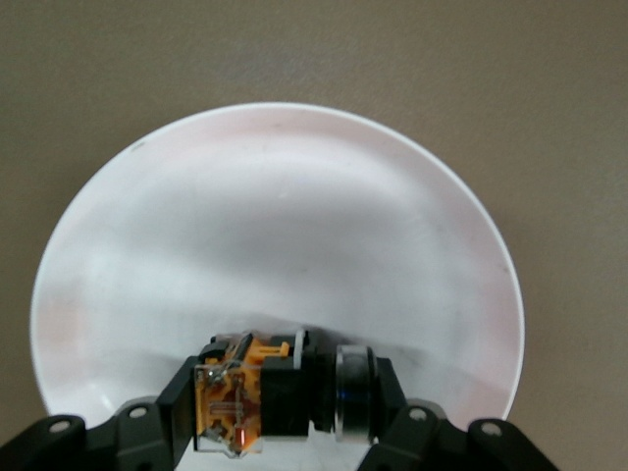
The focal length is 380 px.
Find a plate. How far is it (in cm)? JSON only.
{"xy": [262, 216], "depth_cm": 15.1}
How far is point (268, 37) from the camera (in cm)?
14.1
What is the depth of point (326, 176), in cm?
14.6
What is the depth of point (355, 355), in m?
0.136
